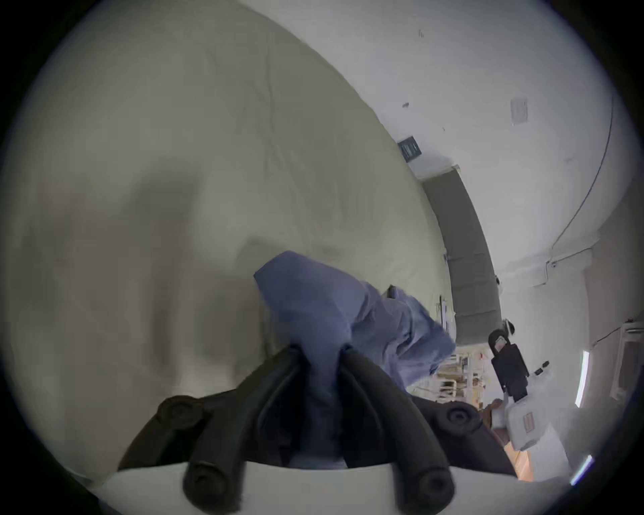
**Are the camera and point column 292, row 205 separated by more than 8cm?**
yes

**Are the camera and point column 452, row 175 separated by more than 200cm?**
no

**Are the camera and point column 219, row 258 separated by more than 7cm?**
yes

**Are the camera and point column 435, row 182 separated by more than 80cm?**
yes

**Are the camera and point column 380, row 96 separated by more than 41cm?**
yes

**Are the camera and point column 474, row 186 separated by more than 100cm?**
yes

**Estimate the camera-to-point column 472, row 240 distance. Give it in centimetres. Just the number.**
90.1

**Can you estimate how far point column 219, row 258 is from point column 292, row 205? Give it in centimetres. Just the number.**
8.5

